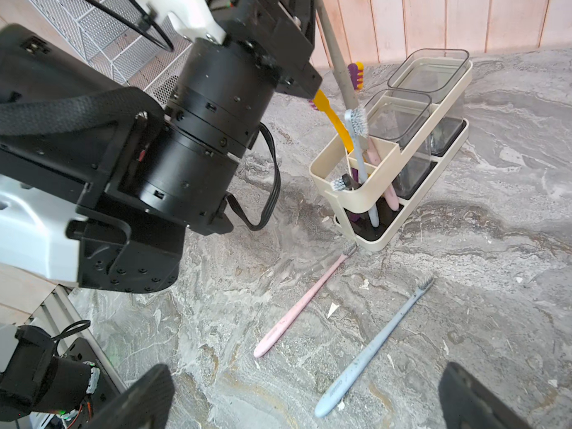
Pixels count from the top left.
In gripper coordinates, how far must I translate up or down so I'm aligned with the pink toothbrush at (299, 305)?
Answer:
Down 16.3 cm.
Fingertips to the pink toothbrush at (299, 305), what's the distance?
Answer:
27.0 cm.
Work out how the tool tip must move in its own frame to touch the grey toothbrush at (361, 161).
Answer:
Right 5.5 cm; up 1.0 cm; forward 22.8 cm.
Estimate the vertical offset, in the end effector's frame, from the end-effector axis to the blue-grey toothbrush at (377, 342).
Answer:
Down 15.4 cm.
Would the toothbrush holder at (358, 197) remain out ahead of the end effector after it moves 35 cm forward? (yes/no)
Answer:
No.
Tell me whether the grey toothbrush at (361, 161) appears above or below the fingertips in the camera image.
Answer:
Above.
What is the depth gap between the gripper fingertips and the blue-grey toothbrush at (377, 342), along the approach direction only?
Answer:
15.2 cm.
